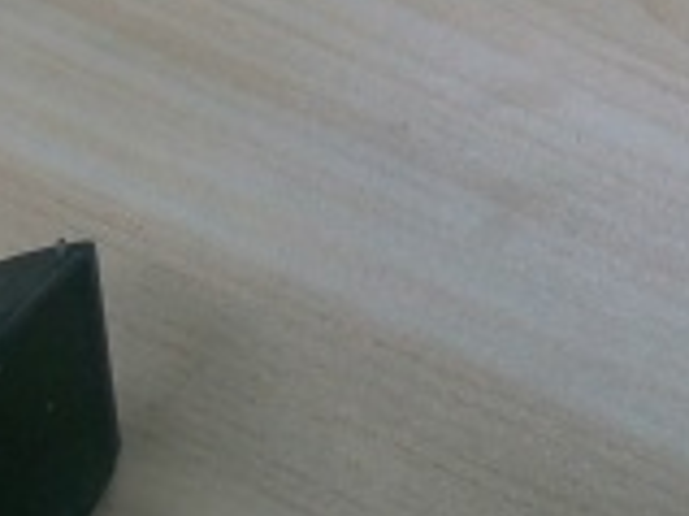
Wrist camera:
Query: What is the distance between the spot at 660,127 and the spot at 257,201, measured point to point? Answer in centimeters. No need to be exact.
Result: 5 cm.
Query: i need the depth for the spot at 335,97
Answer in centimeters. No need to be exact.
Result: 12 cm.
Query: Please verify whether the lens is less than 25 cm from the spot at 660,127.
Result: Yes.
